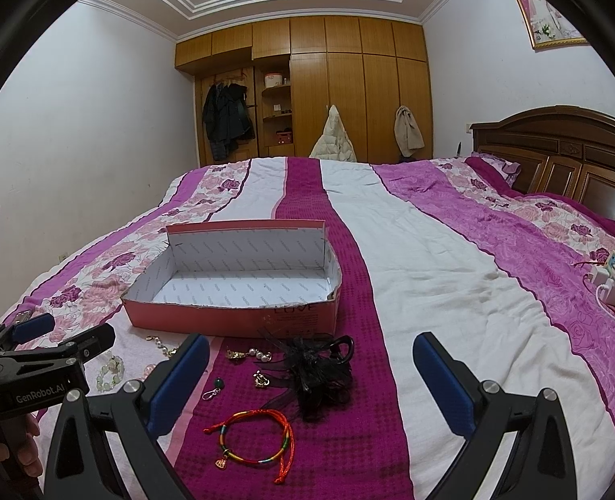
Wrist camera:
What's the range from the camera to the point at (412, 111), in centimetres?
228.8
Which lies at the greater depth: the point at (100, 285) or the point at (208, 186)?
point at (208, 186)
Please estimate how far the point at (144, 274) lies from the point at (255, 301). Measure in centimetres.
17.3
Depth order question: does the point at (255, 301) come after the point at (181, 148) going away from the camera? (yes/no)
No
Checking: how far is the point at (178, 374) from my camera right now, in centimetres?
7.2
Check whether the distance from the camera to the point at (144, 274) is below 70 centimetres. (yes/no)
Yes
